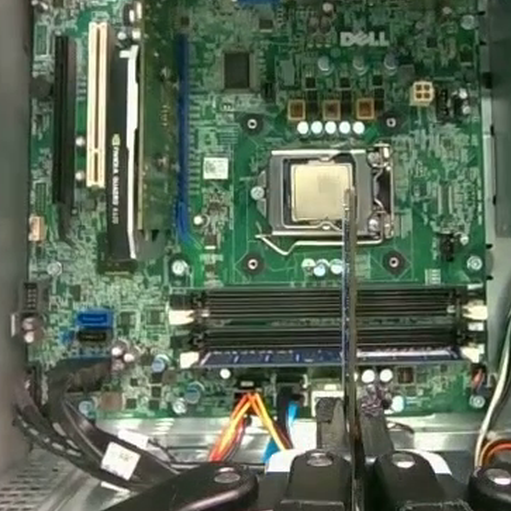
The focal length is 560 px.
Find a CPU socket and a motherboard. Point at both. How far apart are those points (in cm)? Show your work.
CPU socket: at (306, 182), depth ≈ 29.6 cm
Motherboard: at (211, 111), depth ≈ 30.2 cm
Offset across the image ≈ 6.4 cm
Depth offset = 30.2 - 29.6 = 0.6 cm
Distance = √(offset across the image² + depth offset²) = √(6.4² + 0.6²) = 6.4 cm
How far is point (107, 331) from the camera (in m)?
0.289
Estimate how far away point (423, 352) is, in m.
0.278
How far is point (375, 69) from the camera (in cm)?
30.5
